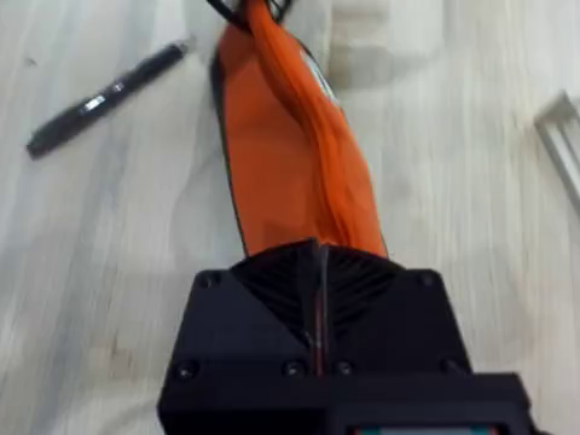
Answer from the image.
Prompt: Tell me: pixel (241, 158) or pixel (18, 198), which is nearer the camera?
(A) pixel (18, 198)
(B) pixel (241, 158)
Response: B

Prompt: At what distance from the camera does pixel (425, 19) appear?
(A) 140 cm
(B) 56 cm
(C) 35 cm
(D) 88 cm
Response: C

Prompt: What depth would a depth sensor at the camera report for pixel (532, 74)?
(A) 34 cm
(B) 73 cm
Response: A

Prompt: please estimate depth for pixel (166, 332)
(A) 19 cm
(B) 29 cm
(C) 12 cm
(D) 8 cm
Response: B

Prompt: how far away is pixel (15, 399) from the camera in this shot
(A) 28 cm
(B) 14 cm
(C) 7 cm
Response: A

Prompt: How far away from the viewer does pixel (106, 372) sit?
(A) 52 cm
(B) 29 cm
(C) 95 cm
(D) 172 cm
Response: B

